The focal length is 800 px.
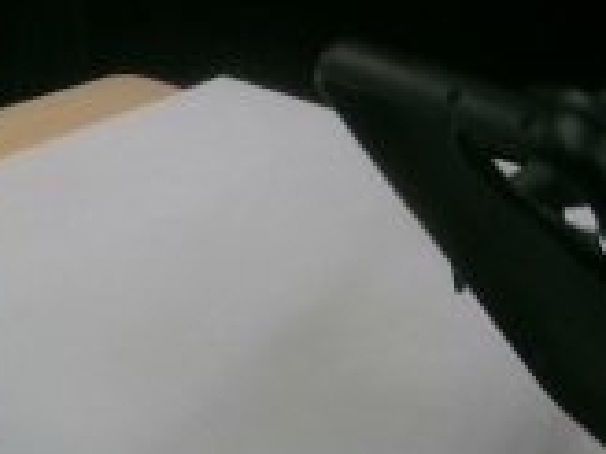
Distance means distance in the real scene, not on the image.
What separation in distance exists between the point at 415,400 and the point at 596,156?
216mm

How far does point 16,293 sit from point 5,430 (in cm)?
8.8

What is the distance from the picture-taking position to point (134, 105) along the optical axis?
62.8 cm

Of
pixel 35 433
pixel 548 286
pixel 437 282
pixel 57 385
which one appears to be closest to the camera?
pixel 548 286

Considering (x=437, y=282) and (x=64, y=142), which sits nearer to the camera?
(x=437, y=282)

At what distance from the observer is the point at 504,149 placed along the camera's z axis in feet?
0.46

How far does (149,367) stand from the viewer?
1.048ft

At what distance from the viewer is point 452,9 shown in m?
1.06

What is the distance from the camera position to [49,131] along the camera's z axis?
0.56 m

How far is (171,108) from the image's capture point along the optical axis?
0.57 m

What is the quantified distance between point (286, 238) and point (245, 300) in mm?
66

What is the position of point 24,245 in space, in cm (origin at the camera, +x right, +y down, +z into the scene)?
(-13.7, 0.9, 38.7)

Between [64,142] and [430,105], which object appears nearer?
[430,105]

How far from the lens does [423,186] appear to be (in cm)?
18.3

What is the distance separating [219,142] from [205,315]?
20.0cm

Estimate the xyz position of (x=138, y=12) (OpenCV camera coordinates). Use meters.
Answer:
(-0.286, -0.368, 1.398)

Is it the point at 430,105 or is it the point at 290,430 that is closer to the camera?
the point at 430,105

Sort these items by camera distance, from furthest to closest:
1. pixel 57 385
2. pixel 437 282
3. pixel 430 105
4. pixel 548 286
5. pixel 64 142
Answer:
pixel 64 142, pixel 437 282, pixel 57 385, pixel 548 286, pixel 430 105

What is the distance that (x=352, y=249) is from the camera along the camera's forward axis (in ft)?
1.41

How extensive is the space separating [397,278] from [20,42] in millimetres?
1212

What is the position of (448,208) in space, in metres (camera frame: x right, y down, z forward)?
(0.032, -0.004, 0.182)

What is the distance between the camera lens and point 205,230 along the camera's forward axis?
16.79 inches

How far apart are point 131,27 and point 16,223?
108.2 centimetres
